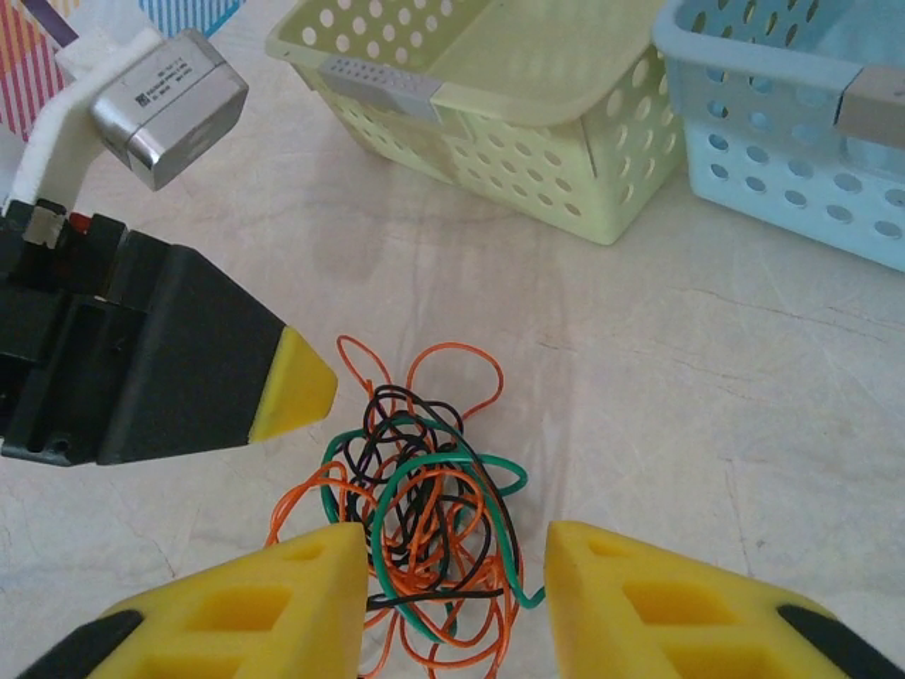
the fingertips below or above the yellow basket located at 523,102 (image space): below
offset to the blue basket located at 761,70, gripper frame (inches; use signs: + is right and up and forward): (3.3, 2.9, 4.0)
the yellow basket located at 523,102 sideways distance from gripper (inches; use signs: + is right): 0.9
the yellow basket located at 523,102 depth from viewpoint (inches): 7.3
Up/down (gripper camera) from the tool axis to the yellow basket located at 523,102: up
